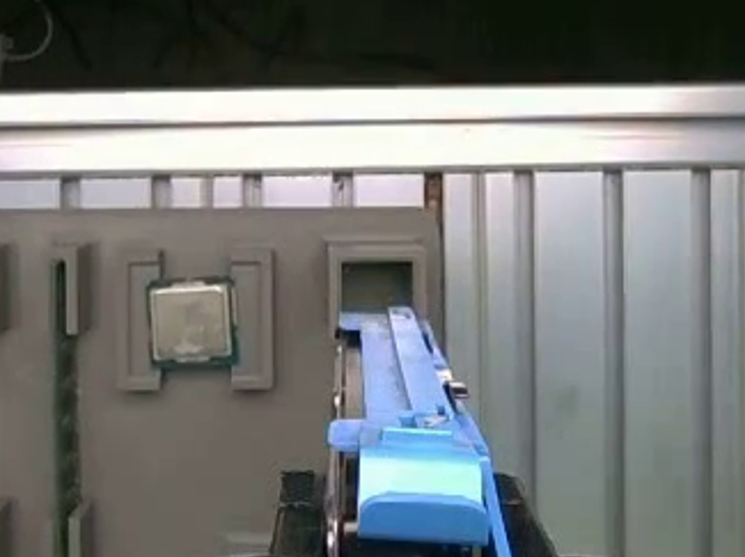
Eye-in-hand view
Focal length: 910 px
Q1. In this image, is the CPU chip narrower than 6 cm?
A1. Yes

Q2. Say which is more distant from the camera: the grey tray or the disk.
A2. The grey tray

